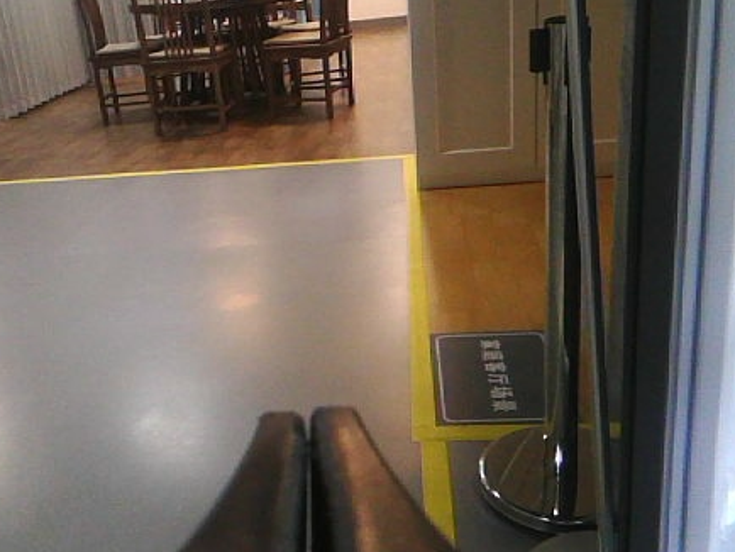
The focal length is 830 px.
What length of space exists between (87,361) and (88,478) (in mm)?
596

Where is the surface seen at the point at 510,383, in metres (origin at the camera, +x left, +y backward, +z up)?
(-0.343, -2.059, -0.260)

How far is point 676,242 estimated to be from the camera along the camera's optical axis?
2.588 feet

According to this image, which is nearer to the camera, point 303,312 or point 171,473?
point 171,473

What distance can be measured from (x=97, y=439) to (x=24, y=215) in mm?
2153

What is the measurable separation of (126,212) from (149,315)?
1219 mm

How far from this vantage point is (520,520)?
156.8cm

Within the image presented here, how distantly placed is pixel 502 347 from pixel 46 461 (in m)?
1.164

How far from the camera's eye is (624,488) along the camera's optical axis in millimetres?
952

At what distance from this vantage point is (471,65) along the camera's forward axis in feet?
11.364

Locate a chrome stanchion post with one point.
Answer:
(566, 227)

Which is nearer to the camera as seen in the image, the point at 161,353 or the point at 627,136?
the point at 627,136

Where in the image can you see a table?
(248, 0)

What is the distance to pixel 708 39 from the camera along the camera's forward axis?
718 mm

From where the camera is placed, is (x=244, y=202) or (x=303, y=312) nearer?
(x=303, y=312)

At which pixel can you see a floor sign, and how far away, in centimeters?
(488, 376), 209.3 centimeters

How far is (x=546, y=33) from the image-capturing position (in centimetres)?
129.6

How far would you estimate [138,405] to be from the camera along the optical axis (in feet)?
6.858

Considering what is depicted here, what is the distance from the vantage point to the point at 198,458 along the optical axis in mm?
1852

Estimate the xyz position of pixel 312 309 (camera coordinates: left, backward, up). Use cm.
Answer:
(16.8, -254.4, -10.2)
